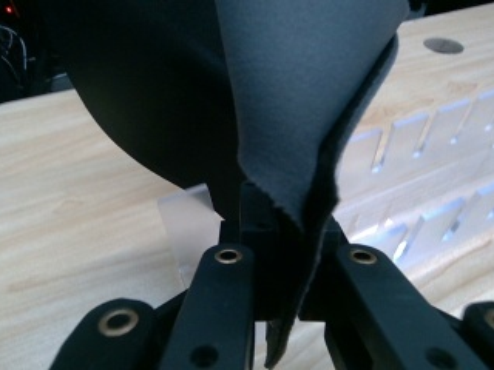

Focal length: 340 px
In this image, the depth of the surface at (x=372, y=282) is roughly 2.6 in.
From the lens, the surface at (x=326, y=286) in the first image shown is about 3.2 in away.
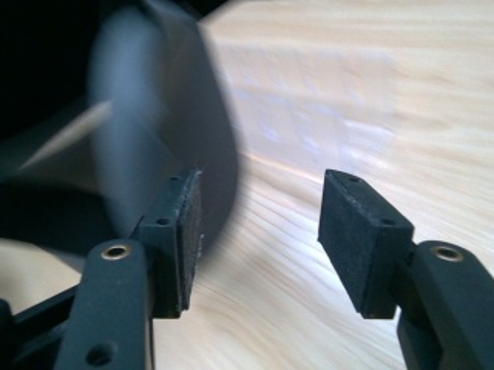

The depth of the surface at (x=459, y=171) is 9.0 in.
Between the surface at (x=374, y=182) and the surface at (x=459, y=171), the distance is 2.1 in.
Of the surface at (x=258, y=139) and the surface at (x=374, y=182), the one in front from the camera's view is the surface at (x=374, y=182).
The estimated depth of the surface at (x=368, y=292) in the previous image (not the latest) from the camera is 2.5 in.
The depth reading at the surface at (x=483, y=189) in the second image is 8.4 in.
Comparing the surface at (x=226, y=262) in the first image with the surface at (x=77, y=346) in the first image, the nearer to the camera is the surface at (x=77, y=346) in the first image.
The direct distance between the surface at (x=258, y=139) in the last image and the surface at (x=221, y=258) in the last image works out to 4.3 in.
